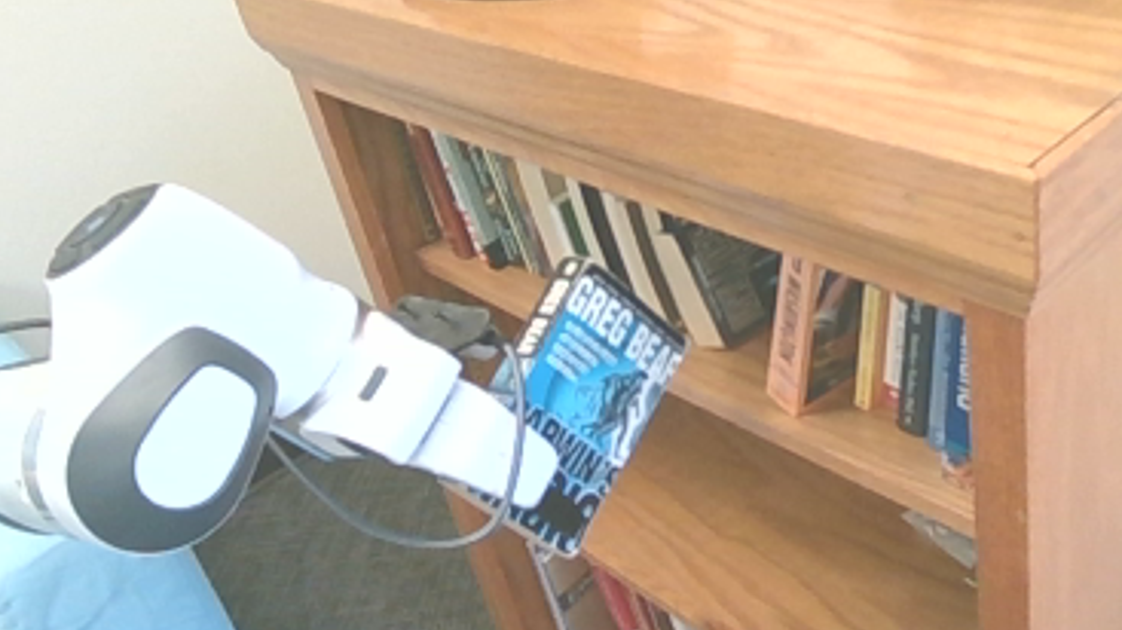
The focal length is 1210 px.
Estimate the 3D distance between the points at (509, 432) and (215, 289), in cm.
16.6
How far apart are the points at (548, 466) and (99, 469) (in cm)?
22.4
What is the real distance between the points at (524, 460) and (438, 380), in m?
0.066
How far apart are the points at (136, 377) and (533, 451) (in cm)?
20.3
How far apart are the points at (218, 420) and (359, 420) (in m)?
0.077
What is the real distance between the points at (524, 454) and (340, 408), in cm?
10.0
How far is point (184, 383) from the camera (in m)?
0.571
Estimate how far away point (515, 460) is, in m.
0.660
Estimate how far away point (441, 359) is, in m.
0.643
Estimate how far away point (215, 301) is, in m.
0.597
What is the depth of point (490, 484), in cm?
65.1
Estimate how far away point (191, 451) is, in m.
0.574
